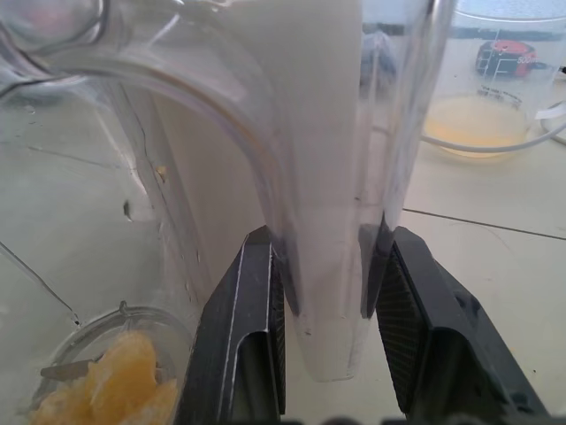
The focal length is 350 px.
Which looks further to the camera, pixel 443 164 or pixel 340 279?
pixel 443 164

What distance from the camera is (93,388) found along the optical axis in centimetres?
11.9

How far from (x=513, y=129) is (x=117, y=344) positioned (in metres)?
0.331

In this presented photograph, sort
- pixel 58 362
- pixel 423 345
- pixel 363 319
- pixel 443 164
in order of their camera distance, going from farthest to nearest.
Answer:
pixel 443 164, pixel 58 362, pixel 363 319, pixel 423 345

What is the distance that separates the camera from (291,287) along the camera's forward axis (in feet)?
0.260

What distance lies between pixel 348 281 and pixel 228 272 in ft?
0.085

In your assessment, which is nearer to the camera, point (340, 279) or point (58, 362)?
point (340, 279)

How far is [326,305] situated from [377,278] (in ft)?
0.043

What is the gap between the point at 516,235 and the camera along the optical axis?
0.222 meters

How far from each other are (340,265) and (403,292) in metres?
0.014

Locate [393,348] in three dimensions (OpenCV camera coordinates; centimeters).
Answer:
(2.4, 2.8, 7.3)

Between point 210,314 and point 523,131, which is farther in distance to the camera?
point 523,131

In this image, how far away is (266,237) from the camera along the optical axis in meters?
0.079

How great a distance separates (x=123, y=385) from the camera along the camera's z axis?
0.395 feet

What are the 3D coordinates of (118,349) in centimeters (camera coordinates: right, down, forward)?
(-6.0, 5.1, 12.9)

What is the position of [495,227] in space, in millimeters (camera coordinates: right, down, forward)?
(143, 10, 228)

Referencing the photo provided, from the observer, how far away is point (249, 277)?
0.224 feet

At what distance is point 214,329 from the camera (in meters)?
0.060

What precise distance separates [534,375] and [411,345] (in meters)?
0.143

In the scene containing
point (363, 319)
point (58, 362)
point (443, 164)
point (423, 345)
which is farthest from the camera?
point (443, 164)

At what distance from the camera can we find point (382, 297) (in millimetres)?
78

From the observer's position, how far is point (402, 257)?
71 millimetres

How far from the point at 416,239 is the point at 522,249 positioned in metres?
0.184
